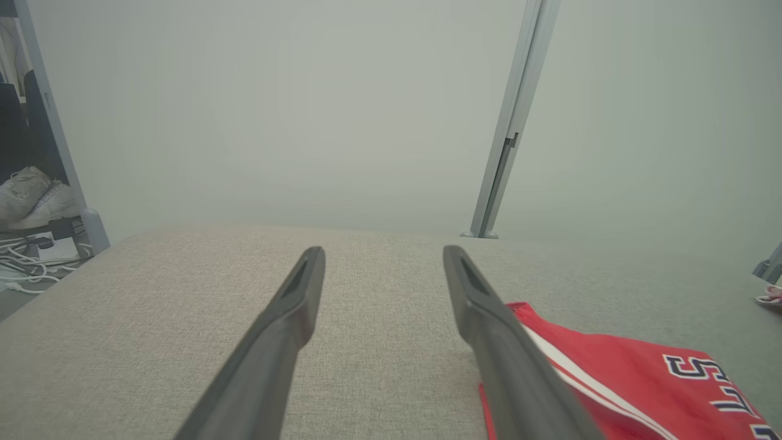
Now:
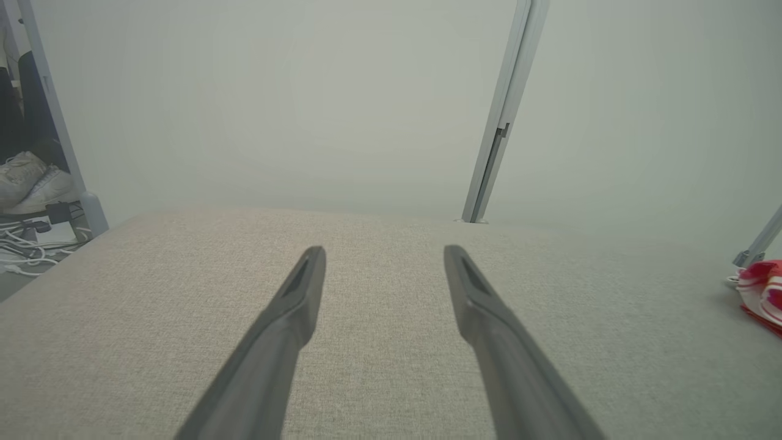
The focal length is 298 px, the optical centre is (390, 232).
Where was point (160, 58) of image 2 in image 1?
[161, 73]
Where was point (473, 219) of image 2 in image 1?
[481, 233]
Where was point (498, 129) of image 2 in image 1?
[507, 139]
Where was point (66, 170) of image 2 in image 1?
[68, 184]
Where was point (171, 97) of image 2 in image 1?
[172, 112]
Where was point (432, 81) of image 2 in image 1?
[437, 92]
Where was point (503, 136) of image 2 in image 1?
[512, 146]
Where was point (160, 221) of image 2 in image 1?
[156, 242]
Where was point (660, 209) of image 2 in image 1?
[675, 219]
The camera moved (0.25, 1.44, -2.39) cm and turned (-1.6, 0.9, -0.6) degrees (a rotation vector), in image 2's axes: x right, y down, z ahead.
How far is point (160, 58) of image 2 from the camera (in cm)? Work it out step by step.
Same point in image 1: (161, 73)
Lens distortion: too large to triangulate
Estimated depth ≈ 59.9 cm
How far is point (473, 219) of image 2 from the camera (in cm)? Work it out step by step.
Same point in image 1: (481, 233)
Lens distortion: small
With the camera's turn undone = (481, 233) rotated by (1.6, -0.9, 0.6) degrees = (476, 226)
Shift in y = 226 - 219 = 7 px, too small to triangulate
Estimated depth ≈ 84.1 cm
